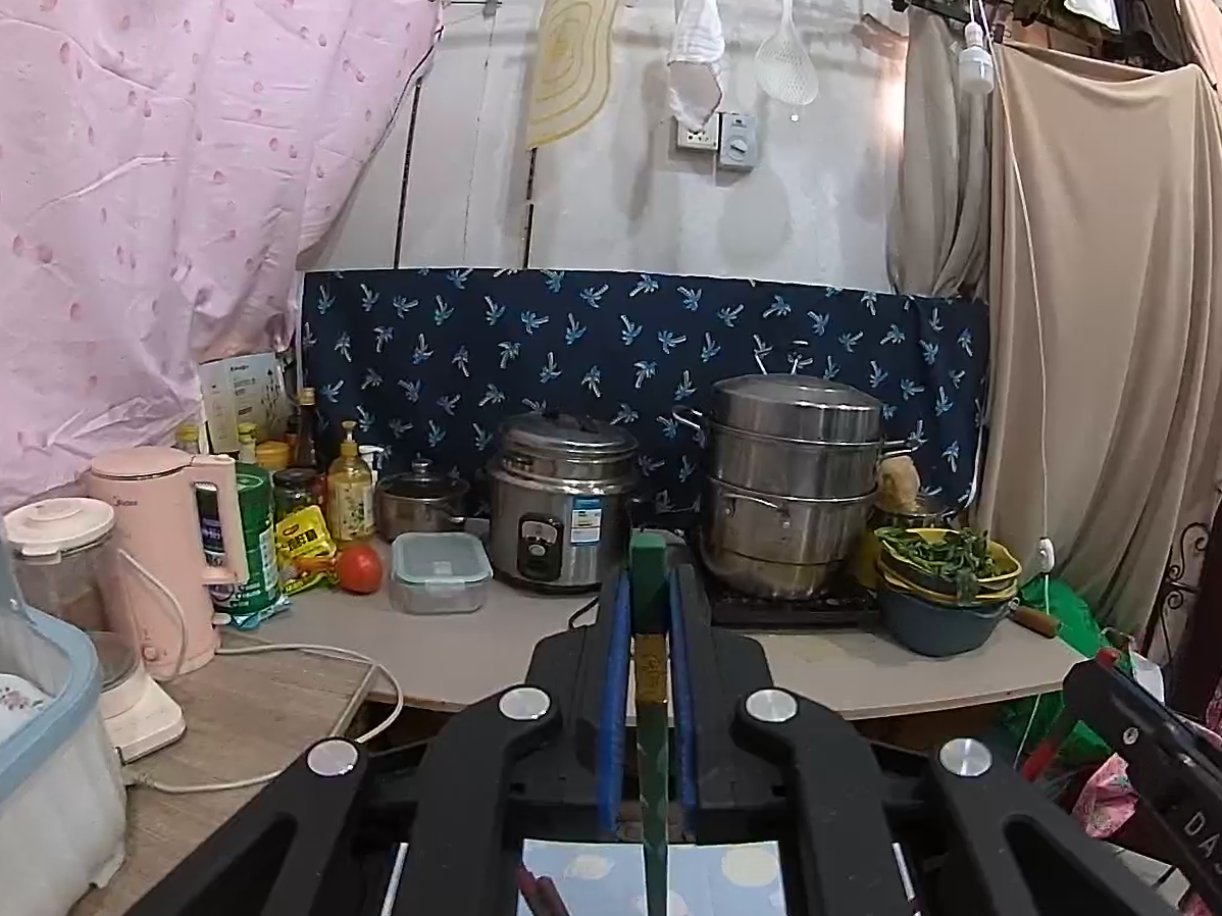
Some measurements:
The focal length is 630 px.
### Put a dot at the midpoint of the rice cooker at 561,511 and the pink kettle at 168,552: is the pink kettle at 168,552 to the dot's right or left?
Left

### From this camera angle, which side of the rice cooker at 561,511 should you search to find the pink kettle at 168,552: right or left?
Left

